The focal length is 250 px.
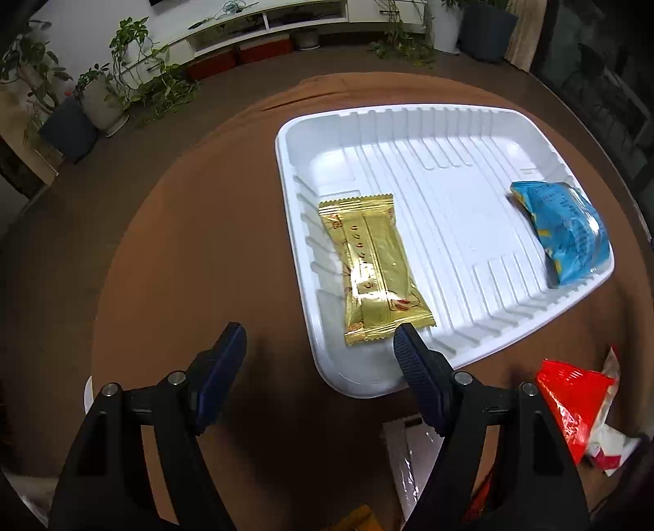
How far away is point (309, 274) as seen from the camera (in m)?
0.120

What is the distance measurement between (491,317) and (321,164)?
0.168 m

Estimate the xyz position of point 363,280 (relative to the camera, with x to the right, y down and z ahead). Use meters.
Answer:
(0.024, 0.010, 0.136)

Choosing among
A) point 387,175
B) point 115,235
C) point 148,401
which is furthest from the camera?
point 115,235

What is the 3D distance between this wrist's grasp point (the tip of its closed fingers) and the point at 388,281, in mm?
46

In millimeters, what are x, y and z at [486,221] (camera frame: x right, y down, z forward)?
(128, -31, 160)

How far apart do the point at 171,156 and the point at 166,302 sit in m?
1.151

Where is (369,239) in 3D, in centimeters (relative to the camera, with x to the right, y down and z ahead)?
(3.0, -1.4, 14.7)

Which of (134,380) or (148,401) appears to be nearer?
(148,401)

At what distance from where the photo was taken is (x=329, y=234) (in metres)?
0.152

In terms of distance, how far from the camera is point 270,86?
1.116 meters

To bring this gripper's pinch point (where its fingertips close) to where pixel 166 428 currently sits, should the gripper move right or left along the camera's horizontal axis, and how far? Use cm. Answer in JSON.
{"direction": "left", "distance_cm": 4.4}

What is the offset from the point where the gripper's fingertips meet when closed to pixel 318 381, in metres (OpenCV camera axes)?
(0.000, 0.034, 0.004)

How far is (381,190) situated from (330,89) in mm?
167

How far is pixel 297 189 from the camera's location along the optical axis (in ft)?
0.480

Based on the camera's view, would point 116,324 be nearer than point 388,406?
No

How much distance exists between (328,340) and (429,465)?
0.339 ft

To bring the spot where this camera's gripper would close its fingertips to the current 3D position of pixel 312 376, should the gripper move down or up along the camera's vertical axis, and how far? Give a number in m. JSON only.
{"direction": "down", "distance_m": 0.032}

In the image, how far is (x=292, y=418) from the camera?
127 mm

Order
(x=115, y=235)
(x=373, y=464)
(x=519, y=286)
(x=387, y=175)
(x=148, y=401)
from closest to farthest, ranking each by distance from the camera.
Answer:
(x=148, y=401) < (x=373, y=464) < (x=519, y=286) < (x=387, y=175) < (x=115, y=235)

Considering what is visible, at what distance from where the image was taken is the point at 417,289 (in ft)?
0.448

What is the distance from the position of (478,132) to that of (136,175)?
140.1cm

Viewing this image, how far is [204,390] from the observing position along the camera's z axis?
6.9 cm

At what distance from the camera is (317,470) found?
11.1 centimetres

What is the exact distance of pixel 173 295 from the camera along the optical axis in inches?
6.65

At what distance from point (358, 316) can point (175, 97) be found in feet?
5.896

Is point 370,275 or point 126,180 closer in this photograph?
point 370,275
